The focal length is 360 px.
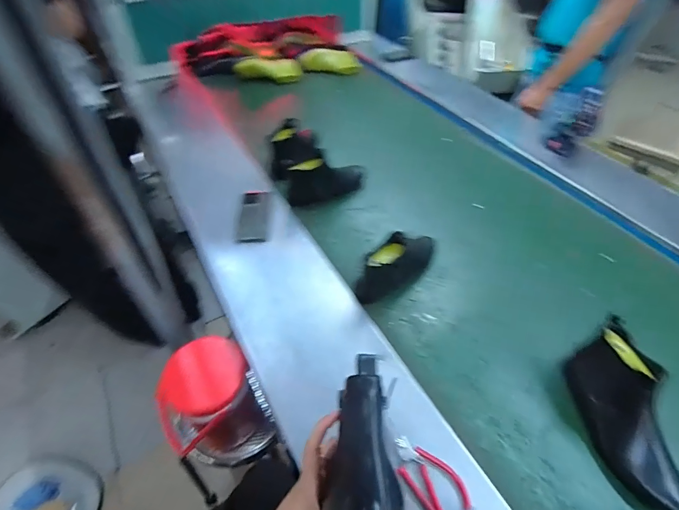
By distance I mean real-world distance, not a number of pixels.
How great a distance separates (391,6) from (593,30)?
1435 millimetres

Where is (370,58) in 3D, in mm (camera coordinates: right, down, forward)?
(162, -1032, 1878)

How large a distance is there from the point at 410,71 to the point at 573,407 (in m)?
1.774

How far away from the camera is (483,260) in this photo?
33.82 inches

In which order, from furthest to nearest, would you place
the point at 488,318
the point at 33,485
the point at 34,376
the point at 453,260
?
the point at 34,376 > the point at 33,485 > the point at 453,260 > the point at 488,318

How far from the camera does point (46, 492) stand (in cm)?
102.8

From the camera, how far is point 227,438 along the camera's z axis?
2.539ft

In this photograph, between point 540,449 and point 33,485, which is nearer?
point 540,449

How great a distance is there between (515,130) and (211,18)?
1341 millimetres

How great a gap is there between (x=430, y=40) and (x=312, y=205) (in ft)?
4.650

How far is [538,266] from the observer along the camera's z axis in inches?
33.10

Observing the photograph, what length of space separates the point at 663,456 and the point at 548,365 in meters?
0.195

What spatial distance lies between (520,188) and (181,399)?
3.218 ft

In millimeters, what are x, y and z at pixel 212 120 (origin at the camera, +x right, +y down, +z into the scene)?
(-551, -581, 1543)

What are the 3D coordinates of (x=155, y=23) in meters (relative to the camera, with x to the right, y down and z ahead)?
(-0.684, -0.861, 1.329)

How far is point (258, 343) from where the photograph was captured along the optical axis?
0.642m

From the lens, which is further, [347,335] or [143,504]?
[143,504]

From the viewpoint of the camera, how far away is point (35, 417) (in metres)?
1.274

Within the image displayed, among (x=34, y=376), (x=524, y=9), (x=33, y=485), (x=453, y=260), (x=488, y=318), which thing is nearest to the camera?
(x=488, y=318)

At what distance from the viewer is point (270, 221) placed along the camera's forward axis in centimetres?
87.0

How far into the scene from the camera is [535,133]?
1.383m

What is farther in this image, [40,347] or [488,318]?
[40,347]

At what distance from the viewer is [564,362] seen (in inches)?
26.78
